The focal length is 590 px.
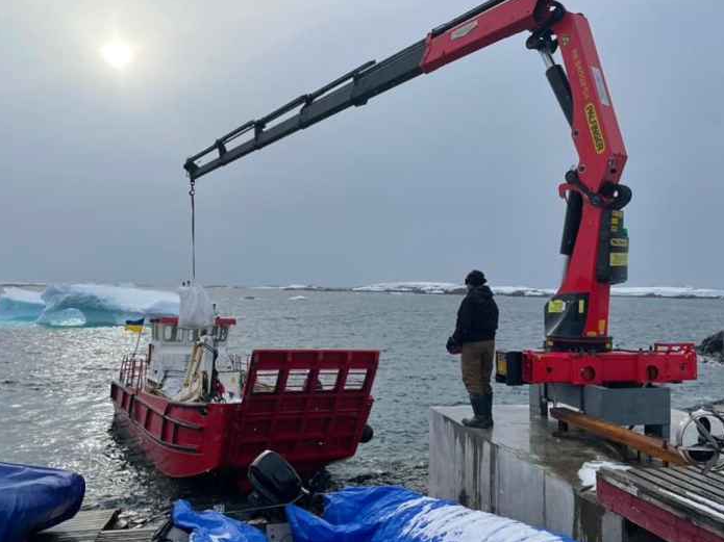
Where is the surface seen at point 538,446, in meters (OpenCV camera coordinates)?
(1.77, 1.77, 6.05)

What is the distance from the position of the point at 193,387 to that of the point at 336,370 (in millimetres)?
3031

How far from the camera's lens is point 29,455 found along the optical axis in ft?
44.2

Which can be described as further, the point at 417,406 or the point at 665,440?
the point at 417,406

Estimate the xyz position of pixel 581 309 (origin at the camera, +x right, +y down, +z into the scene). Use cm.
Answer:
(235, 41, 641)

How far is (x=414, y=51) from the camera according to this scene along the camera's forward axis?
340 inches

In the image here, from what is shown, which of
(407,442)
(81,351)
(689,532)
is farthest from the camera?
(81,351)

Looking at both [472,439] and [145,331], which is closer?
[472,439]

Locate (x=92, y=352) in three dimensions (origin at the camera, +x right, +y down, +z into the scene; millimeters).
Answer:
(-16995, 5112, 36859)

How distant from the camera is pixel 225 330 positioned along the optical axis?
14.9 m

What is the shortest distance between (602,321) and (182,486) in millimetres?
8518

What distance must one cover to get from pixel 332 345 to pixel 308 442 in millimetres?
30146

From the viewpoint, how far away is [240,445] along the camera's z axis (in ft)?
31.9

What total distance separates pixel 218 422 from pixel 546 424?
5205mm

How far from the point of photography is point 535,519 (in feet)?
17.3

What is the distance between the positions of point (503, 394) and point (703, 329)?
5280 cm

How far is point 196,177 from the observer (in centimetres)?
1362

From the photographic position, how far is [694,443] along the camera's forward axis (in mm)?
4891

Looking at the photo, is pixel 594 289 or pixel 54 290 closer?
pixel 594 289

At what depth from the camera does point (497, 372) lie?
6793 mm

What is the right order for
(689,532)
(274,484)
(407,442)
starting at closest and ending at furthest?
(689,532)
(274,484)
(407,442)

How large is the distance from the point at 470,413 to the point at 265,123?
6769 millimetres

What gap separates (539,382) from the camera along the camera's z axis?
20.5ft
